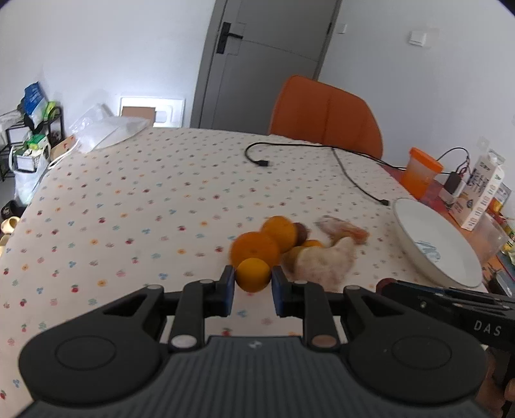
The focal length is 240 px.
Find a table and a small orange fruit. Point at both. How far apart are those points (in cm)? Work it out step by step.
Table: at (129, 209), depth ≈ 24.1 cm
Small orange fruit: at (253, 274), depth ≈ 13.4 cm
Offset across the image ≈ 14.5 cm
Depth offset = 24.1 − 13.4 = 10.7 cm
Distance = √(offset across the image² + depth offset²) = √(14.5² + 10.7²) = 18.0 cm
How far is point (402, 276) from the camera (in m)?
0.26
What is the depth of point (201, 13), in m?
1.11
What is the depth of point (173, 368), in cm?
4.7
